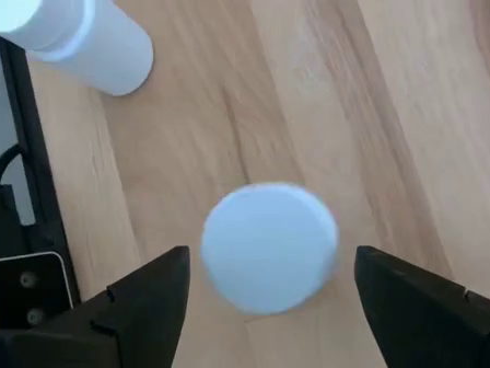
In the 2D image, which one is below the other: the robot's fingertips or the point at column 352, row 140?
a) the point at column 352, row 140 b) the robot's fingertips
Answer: b
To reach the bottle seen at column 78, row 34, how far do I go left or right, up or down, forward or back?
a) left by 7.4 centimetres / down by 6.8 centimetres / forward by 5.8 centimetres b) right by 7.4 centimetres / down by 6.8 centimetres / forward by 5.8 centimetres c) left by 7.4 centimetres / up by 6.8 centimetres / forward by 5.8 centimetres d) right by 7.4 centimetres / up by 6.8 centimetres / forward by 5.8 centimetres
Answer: c
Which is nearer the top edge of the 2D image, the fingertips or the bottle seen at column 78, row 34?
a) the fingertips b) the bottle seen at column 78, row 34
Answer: b
